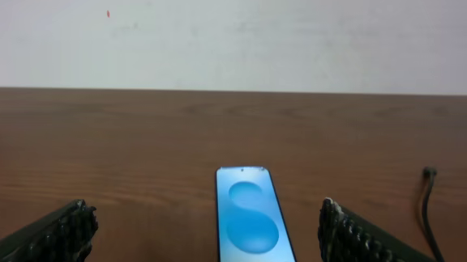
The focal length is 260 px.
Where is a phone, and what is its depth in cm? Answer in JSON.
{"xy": [254, 248], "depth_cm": 26.2}
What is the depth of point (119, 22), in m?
0.548
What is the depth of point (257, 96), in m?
0.596
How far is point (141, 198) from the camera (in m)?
0.326
